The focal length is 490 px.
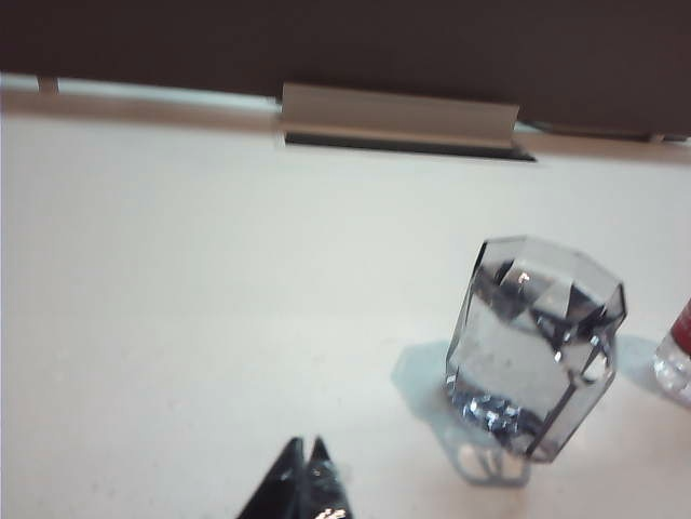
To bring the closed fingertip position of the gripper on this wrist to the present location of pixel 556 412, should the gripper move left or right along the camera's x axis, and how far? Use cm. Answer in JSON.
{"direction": "right", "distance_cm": 10.4}

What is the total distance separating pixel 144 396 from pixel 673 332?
35.6cm

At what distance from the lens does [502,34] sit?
72.8 centimetres

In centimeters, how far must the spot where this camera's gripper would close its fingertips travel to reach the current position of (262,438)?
19.2

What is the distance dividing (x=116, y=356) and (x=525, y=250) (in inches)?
10.27

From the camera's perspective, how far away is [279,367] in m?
0.319

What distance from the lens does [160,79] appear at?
0.687 metres

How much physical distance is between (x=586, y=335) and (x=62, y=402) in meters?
0.278

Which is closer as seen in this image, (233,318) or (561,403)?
(561,403)

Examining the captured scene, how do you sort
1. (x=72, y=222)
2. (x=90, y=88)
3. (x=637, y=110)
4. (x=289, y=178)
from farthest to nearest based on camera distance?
1. (x=637, y=110)
2. (x=90, y=88)
3. (x=289, y=178)
4. (x=72, y=222)

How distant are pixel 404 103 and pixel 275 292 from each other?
0.466 m

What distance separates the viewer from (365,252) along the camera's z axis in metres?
0.455

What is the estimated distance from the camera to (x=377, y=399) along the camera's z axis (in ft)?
1.012

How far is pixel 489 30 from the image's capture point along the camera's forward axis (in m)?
0.722

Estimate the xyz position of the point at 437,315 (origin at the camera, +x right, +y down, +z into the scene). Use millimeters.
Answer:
(66, 43, 390)

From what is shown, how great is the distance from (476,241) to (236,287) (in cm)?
25.2

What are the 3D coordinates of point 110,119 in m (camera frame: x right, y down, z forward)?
(-0.315, -0.182, 0.636)

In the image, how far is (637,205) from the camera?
2.135 ft

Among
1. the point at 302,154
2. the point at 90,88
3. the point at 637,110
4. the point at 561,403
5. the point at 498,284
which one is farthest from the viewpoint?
the point at 637,110

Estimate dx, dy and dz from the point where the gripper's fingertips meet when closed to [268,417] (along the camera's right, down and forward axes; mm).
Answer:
(-41, 53, 190)

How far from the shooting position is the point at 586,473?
0.285 metres

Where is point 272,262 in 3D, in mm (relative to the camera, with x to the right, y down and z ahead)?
(-70, 1, 419)

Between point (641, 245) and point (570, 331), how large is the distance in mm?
390

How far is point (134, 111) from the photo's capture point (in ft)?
2.205

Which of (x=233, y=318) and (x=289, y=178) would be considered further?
(x=289, y=178)

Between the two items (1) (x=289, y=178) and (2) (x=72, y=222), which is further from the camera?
(1) (x=289, y=178)

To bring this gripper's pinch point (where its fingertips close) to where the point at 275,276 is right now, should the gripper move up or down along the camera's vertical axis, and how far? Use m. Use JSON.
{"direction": "up", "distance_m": 0.025}
